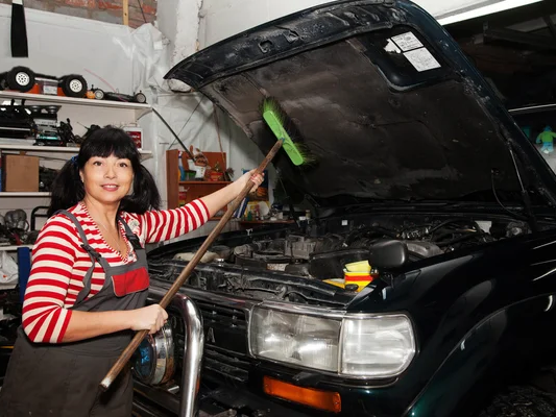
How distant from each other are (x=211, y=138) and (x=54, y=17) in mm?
2144

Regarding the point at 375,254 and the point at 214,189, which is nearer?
the point at 375,254

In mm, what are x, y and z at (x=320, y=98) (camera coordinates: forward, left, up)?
(2504, -214, 550)

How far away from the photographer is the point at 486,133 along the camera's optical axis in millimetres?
2044

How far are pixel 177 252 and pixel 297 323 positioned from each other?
1342 mm

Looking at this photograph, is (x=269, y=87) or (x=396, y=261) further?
(x=269, y=87)

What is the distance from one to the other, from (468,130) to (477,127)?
63 mm

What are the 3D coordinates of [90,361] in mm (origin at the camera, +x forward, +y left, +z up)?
(1660, 622, -506)

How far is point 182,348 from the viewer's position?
6.74 ft

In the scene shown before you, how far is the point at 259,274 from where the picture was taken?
1.97 m

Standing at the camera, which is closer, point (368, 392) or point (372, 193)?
point (368, 392)

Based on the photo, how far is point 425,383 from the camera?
146cm

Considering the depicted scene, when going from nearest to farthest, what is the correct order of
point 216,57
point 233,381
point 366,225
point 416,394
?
point 416,394, point 233,381, point 216,57, point 366,225

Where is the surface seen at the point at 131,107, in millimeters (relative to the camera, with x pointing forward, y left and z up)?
(5517, 1607, 1108)

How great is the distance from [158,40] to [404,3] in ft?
15.8

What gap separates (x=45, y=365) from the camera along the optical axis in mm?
1610

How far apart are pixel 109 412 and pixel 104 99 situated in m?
4.14

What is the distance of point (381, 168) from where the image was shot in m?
2.75

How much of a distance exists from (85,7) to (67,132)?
1759mm

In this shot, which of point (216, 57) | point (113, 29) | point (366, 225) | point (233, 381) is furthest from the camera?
point (113, 29)

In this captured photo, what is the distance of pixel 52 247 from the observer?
5.05ft

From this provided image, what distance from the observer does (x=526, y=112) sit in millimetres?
2645

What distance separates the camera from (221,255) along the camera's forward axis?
2729 mm
